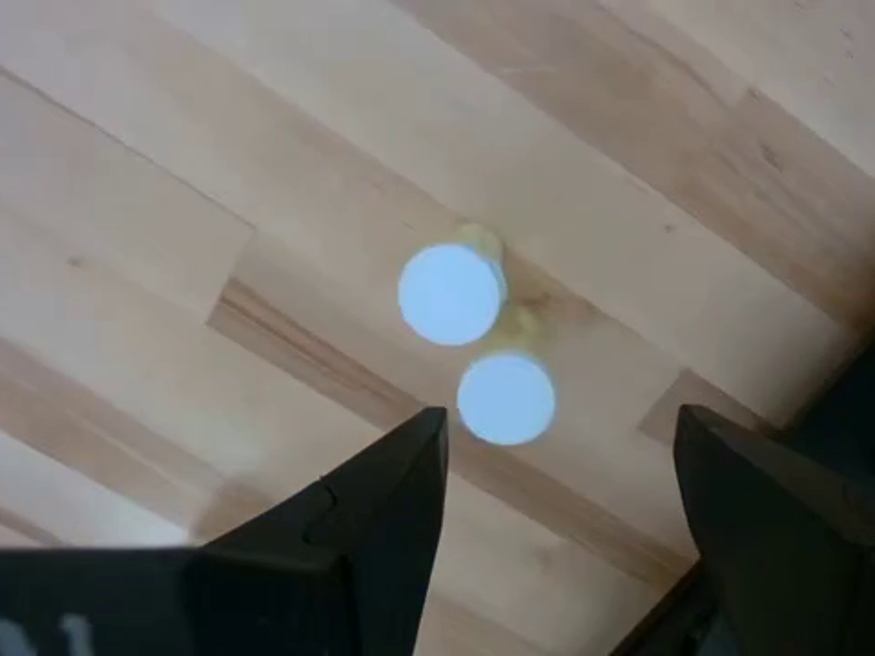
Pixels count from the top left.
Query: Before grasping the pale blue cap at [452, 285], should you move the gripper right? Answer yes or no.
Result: No
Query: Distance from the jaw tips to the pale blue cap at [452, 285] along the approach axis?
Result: 4.6 centimeters.
